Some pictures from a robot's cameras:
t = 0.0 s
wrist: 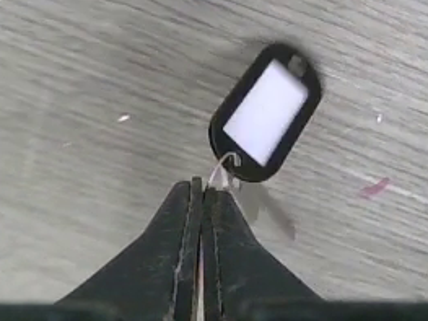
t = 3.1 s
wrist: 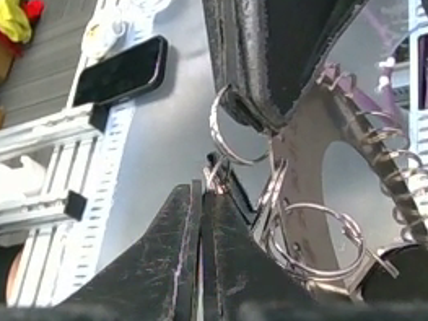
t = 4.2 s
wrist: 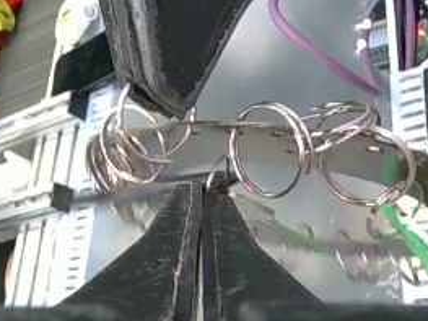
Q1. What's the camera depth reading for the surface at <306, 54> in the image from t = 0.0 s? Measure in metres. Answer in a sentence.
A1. The camera is 0.184 m from the surface at <306, 54> in the image from t = 0.0 s.

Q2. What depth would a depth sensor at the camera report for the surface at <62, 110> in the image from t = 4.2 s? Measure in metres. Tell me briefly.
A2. Roughly 0.745 m from the viewpoint.

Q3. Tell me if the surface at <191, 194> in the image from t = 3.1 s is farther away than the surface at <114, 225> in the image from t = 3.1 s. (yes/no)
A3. no

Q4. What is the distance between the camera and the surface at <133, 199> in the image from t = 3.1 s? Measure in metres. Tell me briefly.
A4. Roughly 0.689 m from the viewpoint.

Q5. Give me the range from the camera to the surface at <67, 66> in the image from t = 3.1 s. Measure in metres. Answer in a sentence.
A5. The surface at <67, 66> in the image from t = 3.1 s sits about 2.397 m away.

